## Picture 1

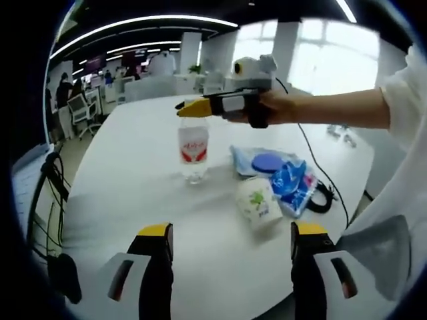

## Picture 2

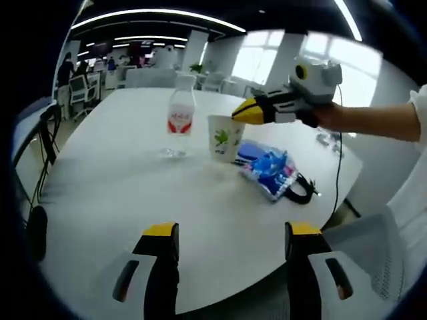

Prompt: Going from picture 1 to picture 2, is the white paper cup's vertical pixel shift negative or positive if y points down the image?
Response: negative

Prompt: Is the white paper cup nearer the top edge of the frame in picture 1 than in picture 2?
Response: no

